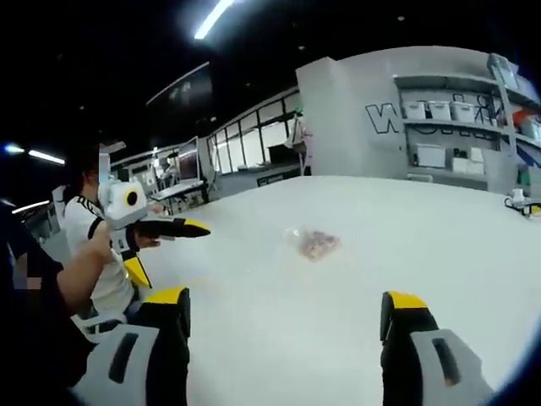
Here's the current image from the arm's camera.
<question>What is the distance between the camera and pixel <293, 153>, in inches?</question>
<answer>127.4 inches</answer>
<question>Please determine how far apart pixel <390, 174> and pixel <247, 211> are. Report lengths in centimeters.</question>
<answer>248.6 centimeters</answer>
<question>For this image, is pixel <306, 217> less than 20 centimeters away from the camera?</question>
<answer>no</answer>
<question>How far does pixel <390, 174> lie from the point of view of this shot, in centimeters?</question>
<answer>230.8 centimeters</answer>
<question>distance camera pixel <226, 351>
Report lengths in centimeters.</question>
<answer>14.9 centimeters</answer>
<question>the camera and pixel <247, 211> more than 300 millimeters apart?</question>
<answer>yes</answer>
